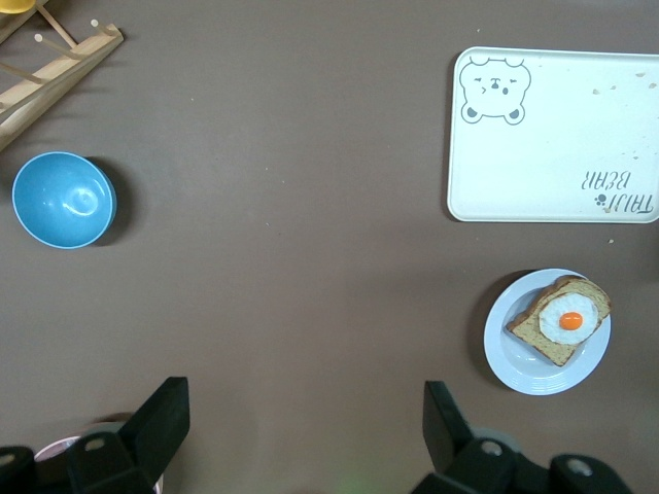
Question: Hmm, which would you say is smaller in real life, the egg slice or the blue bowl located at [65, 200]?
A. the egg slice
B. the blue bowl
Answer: A

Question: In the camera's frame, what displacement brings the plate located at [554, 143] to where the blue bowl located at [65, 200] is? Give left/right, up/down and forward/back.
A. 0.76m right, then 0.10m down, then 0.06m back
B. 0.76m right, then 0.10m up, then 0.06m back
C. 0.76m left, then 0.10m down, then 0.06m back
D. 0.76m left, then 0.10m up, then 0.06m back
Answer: C

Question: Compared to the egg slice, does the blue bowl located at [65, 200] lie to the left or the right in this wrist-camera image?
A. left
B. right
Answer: A

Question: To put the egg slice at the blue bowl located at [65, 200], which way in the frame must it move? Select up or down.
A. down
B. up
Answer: B

